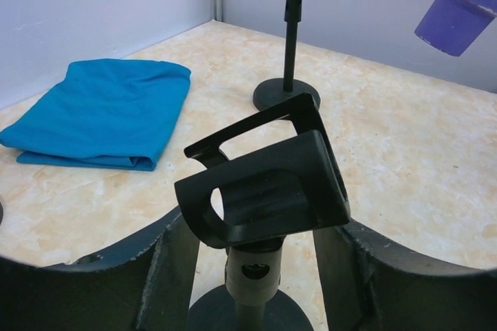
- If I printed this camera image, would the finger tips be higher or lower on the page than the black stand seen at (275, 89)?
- Lower.
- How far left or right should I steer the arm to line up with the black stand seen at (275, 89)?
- Right by 1.2 in.
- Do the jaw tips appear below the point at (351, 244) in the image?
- No.
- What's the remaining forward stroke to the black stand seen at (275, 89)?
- 13.3 in.
